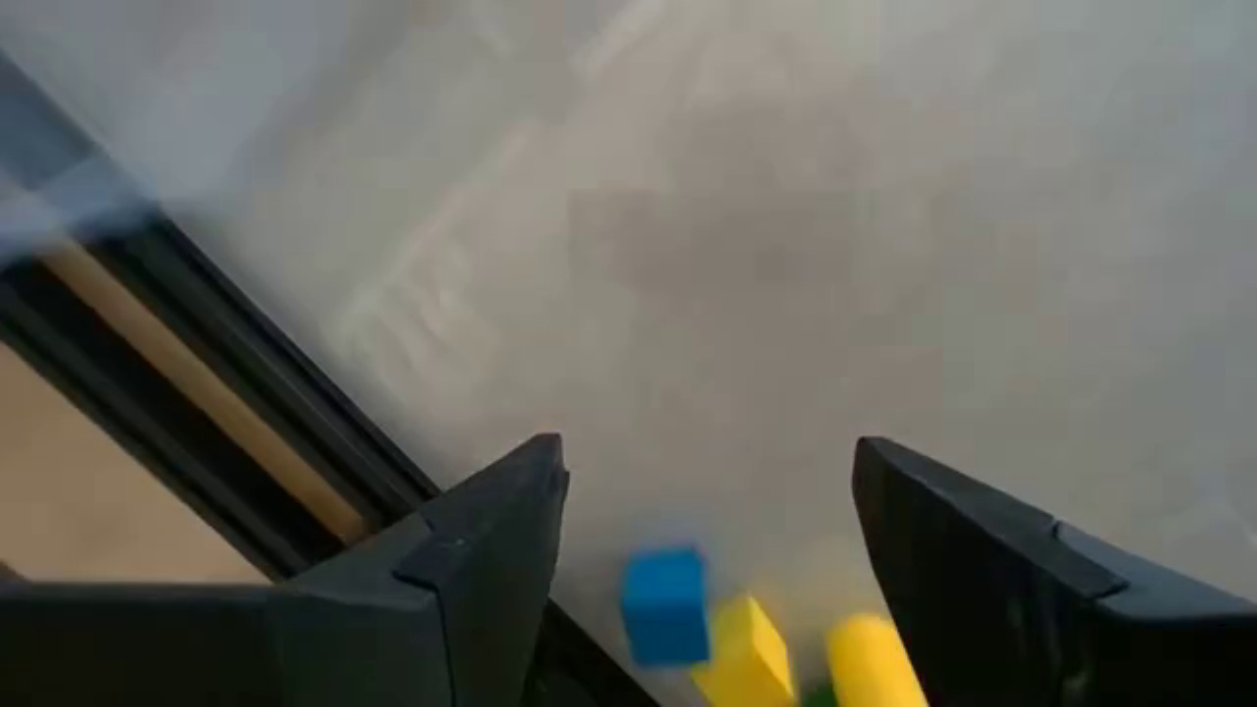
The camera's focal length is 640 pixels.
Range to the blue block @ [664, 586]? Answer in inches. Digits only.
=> 9.1
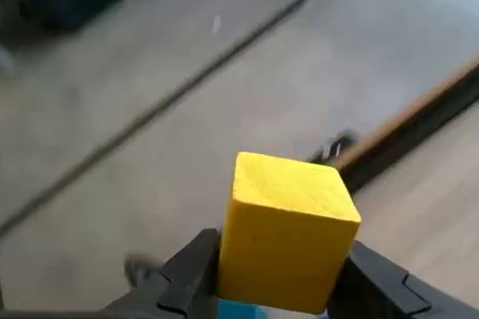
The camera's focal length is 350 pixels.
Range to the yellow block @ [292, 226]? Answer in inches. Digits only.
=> 3.1
